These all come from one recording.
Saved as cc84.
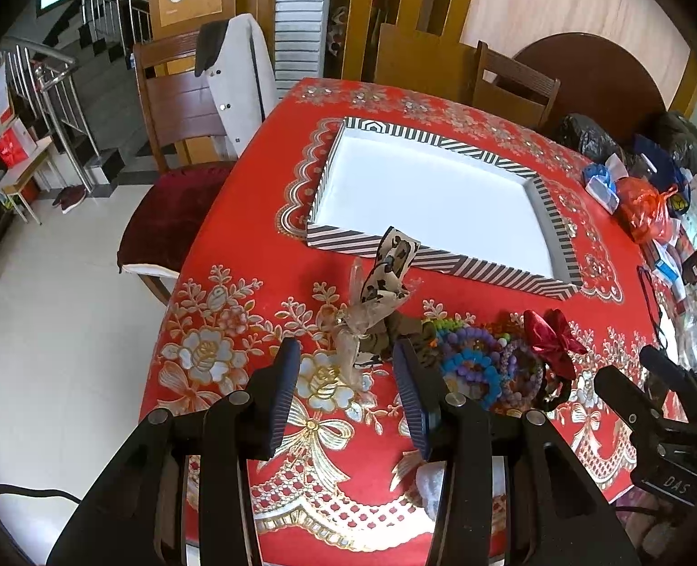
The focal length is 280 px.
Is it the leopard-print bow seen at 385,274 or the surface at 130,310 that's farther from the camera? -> the surface at 130,310
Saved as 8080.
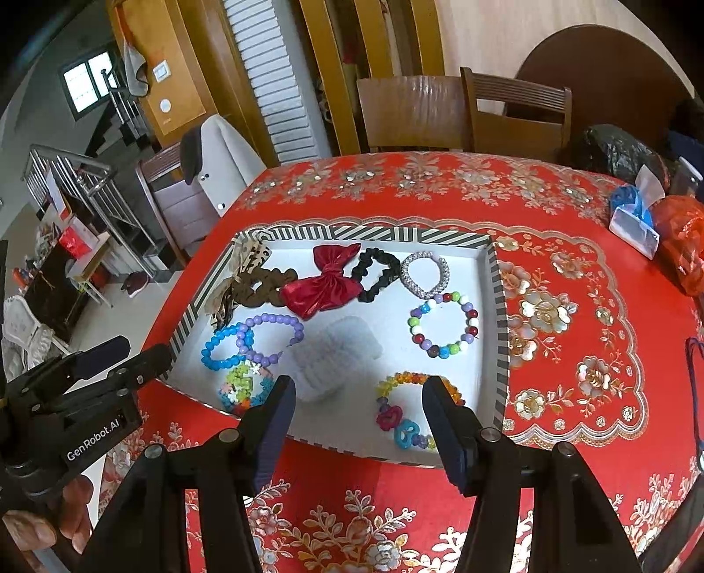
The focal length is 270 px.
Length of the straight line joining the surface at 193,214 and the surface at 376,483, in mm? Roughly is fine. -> about 996 mm
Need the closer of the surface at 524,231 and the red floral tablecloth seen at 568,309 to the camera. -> the red floral tablecloth seen at 568,309
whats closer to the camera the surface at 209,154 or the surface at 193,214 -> the surface at 209,154
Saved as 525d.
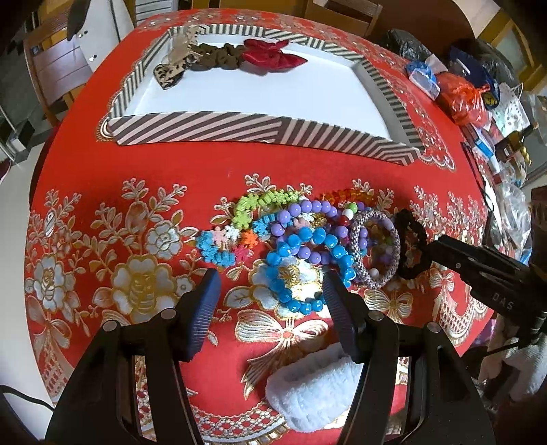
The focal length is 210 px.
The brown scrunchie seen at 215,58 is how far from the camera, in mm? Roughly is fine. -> about 192 mm
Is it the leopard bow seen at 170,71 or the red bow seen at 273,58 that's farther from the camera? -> the red bow
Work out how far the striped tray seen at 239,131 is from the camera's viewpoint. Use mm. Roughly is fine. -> about 159 mm
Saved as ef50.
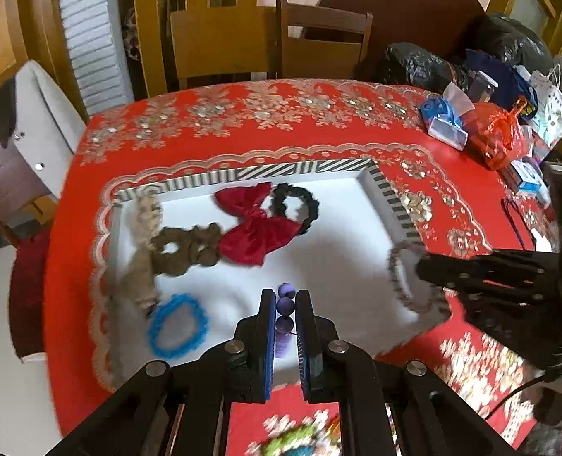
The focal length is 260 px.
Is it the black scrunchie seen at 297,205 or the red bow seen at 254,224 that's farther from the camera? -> the black scrunchie
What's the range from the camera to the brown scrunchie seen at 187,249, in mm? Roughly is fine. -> about 240 mm
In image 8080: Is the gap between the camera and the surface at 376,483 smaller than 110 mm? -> no
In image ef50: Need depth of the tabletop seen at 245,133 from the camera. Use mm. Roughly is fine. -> about 380 mm
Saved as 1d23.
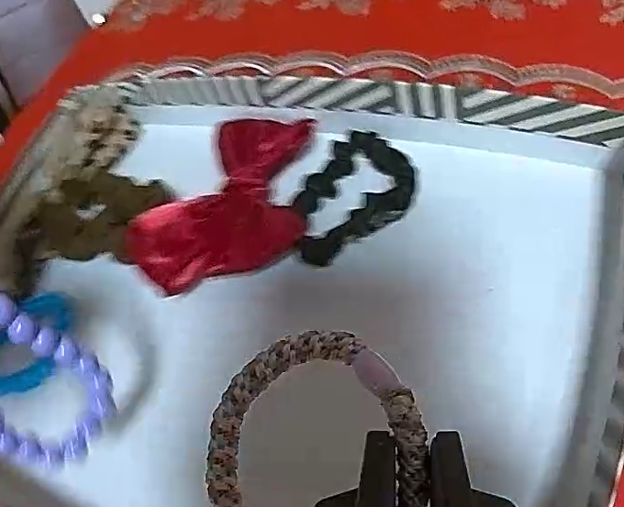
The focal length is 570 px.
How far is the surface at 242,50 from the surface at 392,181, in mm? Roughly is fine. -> about 179 mm
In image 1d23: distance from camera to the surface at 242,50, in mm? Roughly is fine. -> about 367 mm
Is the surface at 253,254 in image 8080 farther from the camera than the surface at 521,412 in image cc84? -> yes
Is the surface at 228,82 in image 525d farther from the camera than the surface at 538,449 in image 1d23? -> yes
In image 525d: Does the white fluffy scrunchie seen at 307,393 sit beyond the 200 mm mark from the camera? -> no
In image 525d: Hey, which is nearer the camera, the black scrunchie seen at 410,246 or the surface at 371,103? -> the black scrunchie seen at 410,246
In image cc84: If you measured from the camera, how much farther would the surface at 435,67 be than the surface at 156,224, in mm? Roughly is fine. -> about 107 mm
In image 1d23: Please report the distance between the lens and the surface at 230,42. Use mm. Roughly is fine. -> about 379 mm
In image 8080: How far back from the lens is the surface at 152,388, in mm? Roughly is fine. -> about 266 mm
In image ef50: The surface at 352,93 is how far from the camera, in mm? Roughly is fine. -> about 518 mm
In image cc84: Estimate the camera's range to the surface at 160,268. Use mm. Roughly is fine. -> about 588 mm
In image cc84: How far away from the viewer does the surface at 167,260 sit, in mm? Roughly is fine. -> about 600 mm
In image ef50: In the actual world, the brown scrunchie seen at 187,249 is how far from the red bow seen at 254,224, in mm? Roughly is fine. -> about 72 mm
